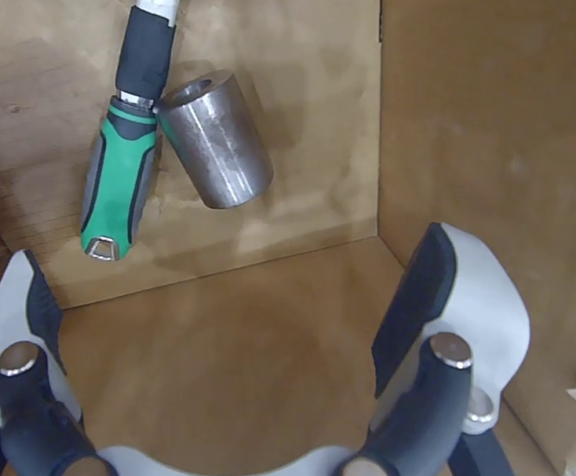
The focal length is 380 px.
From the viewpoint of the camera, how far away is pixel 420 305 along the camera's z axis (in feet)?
0.301

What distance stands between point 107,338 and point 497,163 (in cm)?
20.7

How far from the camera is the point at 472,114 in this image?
0.426 feet

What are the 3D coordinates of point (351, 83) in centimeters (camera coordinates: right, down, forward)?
(3.1, -7.6, 19.1)

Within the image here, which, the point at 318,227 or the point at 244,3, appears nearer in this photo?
the point at 244,3

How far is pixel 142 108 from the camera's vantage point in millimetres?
155

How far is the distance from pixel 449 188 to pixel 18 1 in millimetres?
190

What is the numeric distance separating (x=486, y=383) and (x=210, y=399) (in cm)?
13.4

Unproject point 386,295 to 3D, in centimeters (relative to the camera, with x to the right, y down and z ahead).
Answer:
(5.4, 3.4, 22.2)

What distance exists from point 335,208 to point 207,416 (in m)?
0.132

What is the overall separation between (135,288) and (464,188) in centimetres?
19.0

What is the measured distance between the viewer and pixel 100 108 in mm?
166

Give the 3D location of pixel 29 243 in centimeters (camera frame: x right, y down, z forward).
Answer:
(-14.6, 0.5, 19.7)

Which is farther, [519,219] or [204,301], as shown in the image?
[204,301]

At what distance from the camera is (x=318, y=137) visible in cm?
20.4

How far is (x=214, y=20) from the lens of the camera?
0.157 meters

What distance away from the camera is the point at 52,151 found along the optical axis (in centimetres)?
17.2

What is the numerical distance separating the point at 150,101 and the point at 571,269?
0.520 feet

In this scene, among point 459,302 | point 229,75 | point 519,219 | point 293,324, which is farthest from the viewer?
point 293,324

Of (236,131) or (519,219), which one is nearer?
(519,219)

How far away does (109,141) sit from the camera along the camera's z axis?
0.515 ft

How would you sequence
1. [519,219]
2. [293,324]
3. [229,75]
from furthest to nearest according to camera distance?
[293,324] → [229,75] → [519,219]

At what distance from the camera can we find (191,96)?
0.149 meters
